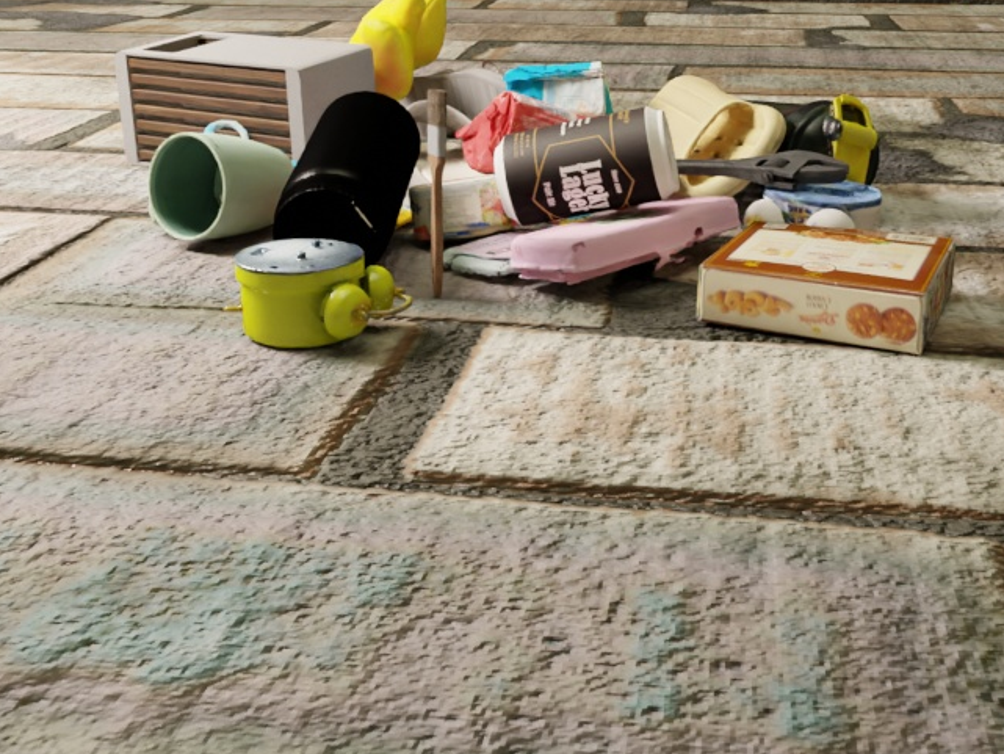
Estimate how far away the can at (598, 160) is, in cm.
108.0
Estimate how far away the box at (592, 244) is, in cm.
108.5
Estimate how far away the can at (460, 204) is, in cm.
114.1
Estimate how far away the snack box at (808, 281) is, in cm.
96.3
